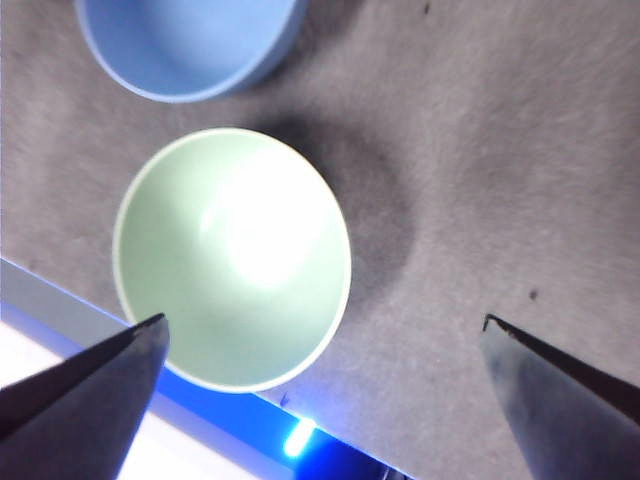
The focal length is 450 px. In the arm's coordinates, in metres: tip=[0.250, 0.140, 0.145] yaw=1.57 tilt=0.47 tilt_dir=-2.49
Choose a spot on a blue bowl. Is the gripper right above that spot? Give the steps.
Blue bowl: pixel (185, 45)
Going straight down, the gripper lands at: (393, 282)
Error right in the picture: about -0.133 m
Error up in the picture: about 0.146 m
Picture right, in the arm's axes = (cos(yaw), sin(yaw)) = (cos(1.57), sin(1.57)) = (0.001, 1.000)
Picture up, in the arm's axes = (-sin(yaw), cos(yaw)) = (-1.000, 0.001)
Move = error right * picture right + error up * picture up = -0.133 * (0.001, 1.000) + 0.146 * (-1.000, 0.001) = (-0.146, -0.133) m
Target = tip + move = (0.250, 0.140) + (-0.146, -0.133) = (0.104, 0.007) m
Length of the move = sqrt((-0.146)^2 + (-0.133)^2) = 0.197 m
Lined up (within 0.02 m)? 0.197 >= 0.02, so no
